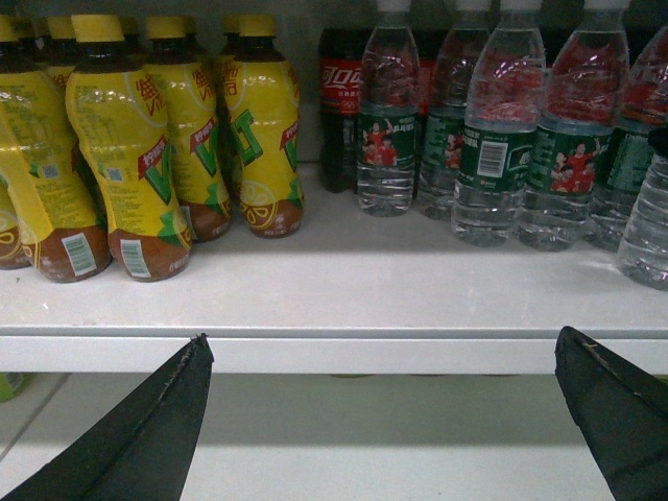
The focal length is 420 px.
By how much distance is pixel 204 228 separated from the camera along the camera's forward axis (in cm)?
41.7

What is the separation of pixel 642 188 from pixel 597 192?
2.16 inches

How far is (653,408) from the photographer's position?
0.073 metres

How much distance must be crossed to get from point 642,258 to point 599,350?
0.333 metres

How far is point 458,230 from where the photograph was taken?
43.0 cm

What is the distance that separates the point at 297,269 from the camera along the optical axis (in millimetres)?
387

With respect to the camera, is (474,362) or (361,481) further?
(361,481)

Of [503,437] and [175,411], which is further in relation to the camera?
[503,437]

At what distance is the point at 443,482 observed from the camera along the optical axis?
46.7 cm

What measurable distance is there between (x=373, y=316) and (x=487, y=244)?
0.163m

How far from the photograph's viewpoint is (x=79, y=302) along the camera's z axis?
0.341 m

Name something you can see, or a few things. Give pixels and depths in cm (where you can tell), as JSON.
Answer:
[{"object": "water", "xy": [647, 231]}, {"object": "cola bottle", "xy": [339, 116], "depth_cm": 48.2}]

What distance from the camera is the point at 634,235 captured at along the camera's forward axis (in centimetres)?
35.8

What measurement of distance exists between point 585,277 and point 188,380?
1.257 ft

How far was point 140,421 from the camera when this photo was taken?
71mm

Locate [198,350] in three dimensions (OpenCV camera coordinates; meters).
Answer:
(-0.031, 0.020, 0.091)

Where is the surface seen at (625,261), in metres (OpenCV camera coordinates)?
(0.253, 0.001, 0.371)

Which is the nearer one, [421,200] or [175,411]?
[175,411]
